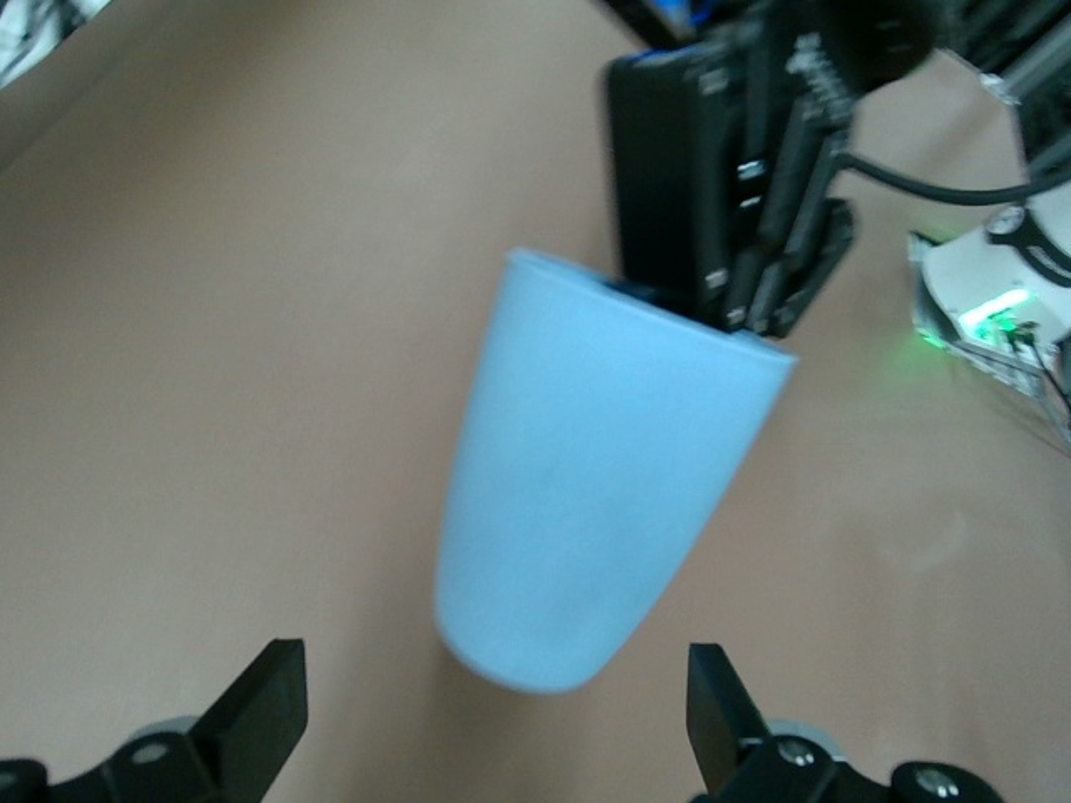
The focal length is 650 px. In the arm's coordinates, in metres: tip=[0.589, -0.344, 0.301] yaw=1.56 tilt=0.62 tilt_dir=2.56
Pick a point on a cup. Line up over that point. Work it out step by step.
Cup: at (586, 501)
Spot straight below the gripper: (360, 683)
Error right in the picture ≈ 0.042 m
Error up in the picture ≈ 0.053 m
Picture right, in the arm's axes = (cos(yaw), sin(yaw)) = (cos(1.56), sin(1.56)) = (0.011, 1.000)
Picture up, in the arm's axes = (-sin(yaw), cos(yaw)) = (-1.000, 0.011)
Move = error right × picture right + error up × picture up = 0.042 × (0.011, 1.000) + 0.053 × (-1.000, 0.011) = (-0.053, 0.043) m
Target = tip + move = (0.589, -0.344) + (-0.053, 0.043) = (0.536, -0.301) m
Distance to move = √((-0.053)² + 0.043²) = 0.068 m
Lined up already (within 0.02 m)? 0.068 ≥ 0.02, so no
